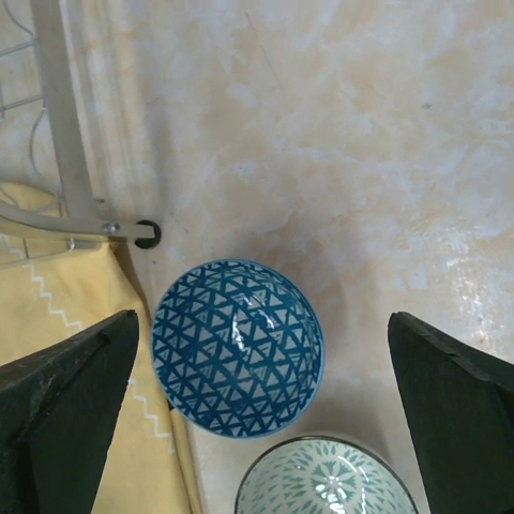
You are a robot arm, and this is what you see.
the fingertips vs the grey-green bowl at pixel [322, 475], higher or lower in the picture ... Higher
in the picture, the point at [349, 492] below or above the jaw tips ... Below
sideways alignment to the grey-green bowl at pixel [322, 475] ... Right by 39 millimetres
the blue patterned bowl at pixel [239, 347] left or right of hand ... Left
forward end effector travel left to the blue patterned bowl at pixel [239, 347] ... 72 millimetres
